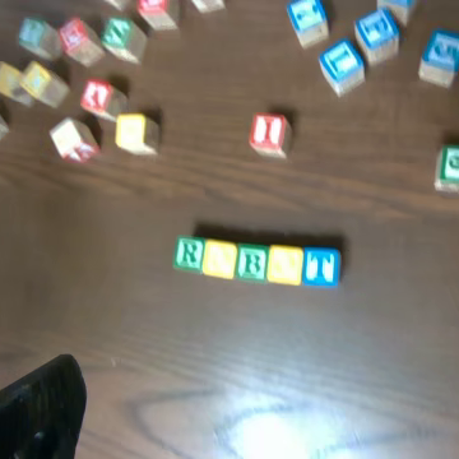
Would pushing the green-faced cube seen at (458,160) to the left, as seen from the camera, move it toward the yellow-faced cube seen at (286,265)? yes
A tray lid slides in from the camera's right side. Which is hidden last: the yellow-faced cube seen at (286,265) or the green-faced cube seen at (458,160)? the yellow-faced cube
